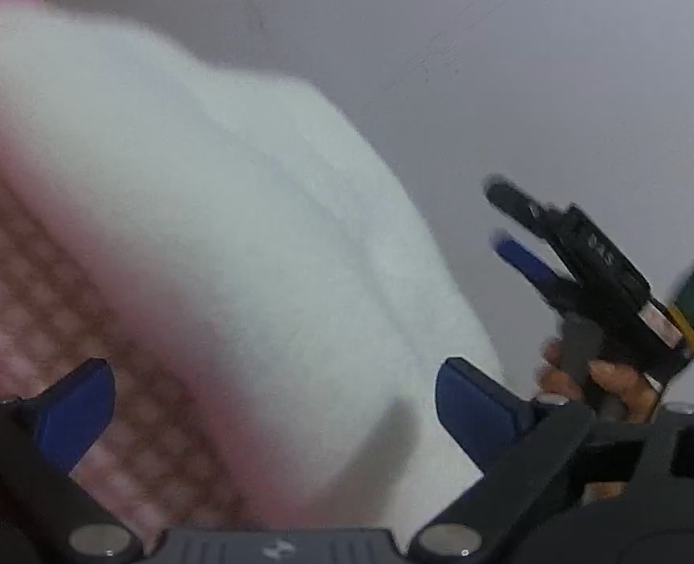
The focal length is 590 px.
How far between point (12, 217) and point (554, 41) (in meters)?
1.080

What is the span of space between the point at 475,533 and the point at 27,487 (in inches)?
2.30

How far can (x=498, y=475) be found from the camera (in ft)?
0.265

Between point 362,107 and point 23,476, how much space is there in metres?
1.152

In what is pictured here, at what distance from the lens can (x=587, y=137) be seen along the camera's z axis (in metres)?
1.037

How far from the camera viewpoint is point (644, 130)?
1.001 metres

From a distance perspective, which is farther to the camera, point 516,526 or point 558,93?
point 558,93

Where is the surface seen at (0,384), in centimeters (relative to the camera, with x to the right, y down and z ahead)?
(-13.0, 4.2, 19.7)

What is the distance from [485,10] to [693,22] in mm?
426

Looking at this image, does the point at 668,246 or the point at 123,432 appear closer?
the point at 123,432

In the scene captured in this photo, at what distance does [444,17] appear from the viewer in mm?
1078

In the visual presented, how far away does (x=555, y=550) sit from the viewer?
62mm

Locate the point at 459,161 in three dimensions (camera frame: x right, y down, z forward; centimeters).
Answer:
(22.0, -22.8, 111.8)

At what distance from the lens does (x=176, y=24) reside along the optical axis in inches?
49.06

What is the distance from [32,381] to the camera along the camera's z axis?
0.594ft

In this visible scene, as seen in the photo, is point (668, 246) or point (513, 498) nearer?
point (513, 498)

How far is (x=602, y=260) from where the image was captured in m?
0.364

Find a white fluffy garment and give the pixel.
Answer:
(207, 194)
